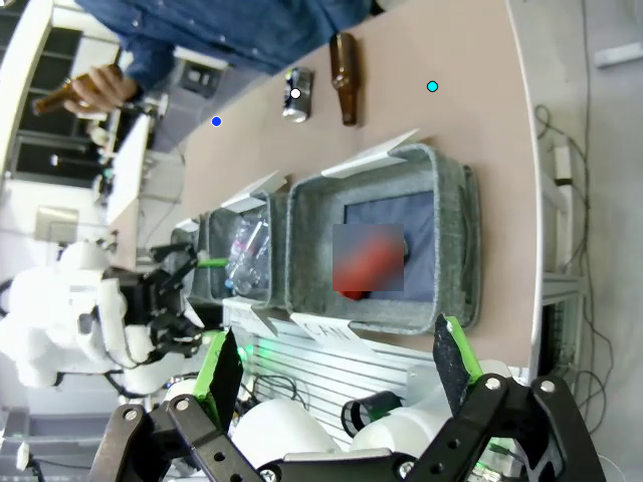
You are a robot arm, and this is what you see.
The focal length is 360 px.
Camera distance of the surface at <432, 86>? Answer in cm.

Maybe 51.4 cm.

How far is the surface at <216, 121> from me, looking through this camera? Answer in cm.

I'd estimate 112.5 cm.

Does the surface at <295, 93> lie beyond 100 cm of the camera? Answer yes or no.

no

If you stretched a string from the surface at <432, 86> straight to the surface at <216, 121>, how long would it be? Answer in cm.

Somewhere around 81.7 cm.

